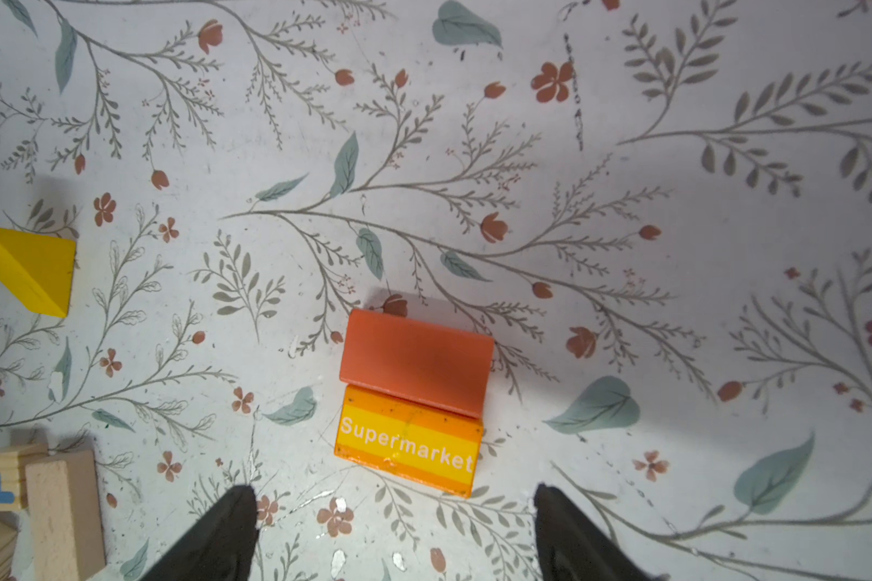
Q1. With respect to the orange-yellow wood block at (x=1, y=464), does a rightward slide of the gripper in the camera image move it away from it or toward it?
a: away from it
b: toward it
A1. a

Q2. Working leftmost-first in the camera view, which should be grasped before the other, the orange-yellow wood block at (x=1, y=464) or the Supermarket block at (x=415, y=441)?
a: the orange-yellow wood block
b: the Supermarket block
A2. a

